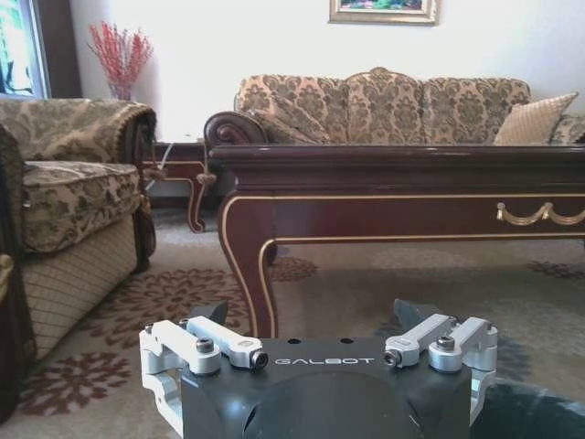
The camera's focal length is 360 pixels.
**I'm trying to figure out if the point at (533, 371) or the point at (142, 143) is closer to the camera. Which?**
The point at (533, 371), I think.

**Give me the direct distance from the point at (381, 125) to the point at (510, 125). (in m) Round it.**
~0.82 meters

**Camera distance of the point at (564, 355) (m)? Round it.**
Its depth is about 0.89 meters.

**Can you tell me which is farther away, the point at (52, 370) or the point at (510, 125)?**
The point at (510, 125) is more distant.

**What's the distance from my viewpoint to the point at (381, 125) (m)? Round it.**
Approximately 2.43 meters.

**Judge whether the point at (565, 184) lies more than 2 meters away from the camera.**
no

